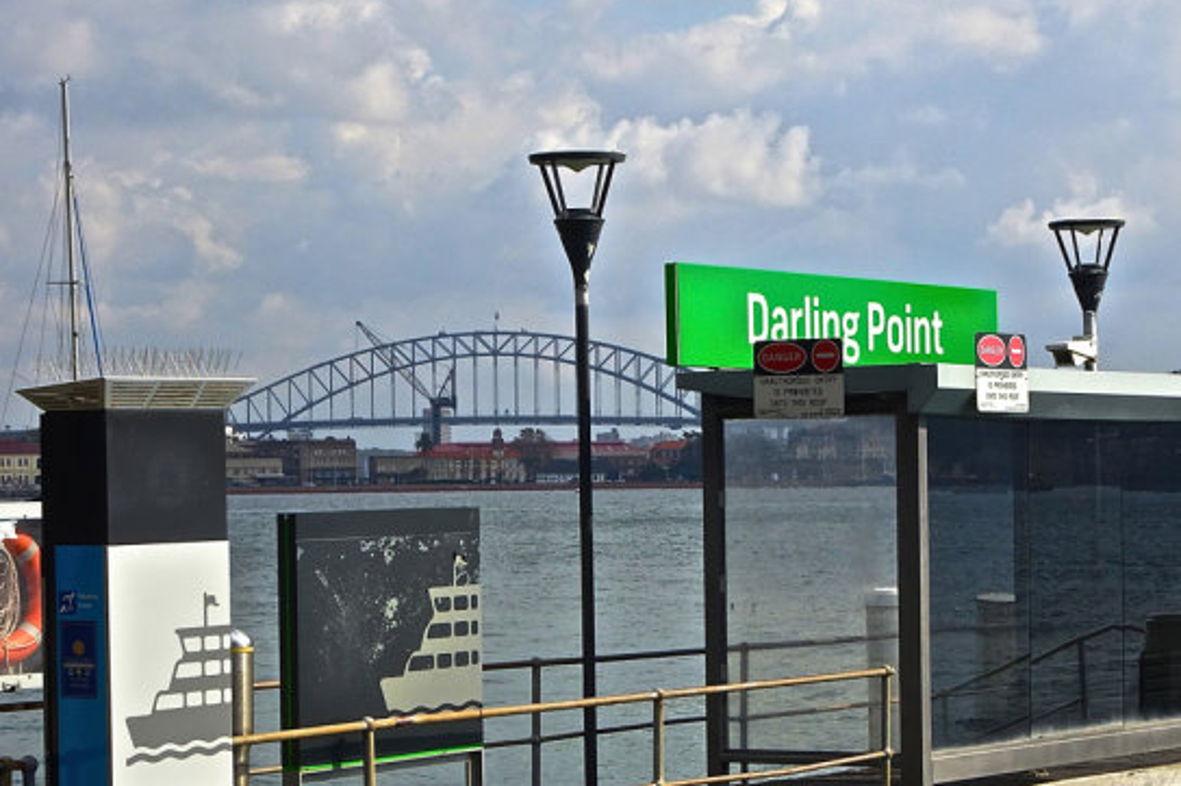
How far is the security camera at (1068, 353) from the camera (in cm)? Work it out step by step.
Opposite edges: (1045, 348), (1096, 352)
True size ≈ 34.8 cm
Apparent size = √((1096 − 1045)² + (352 − 348)²) = 51 px
Focal length ≈ 2560 px
Depth = focal length × true size / apparent size = 2560 × 34.8 / 51 = 1746.8 cm
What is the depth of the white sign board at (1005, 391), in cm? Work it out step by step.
Opposite edges: (974, 391), (1029, 391)
True size ≈ 32.3 cm
Apparent size = 1029 − 974 = 55 px
Depth = focal length × true size / apparent size = 2560 × 32.3 / 55 = 1503.4 cm
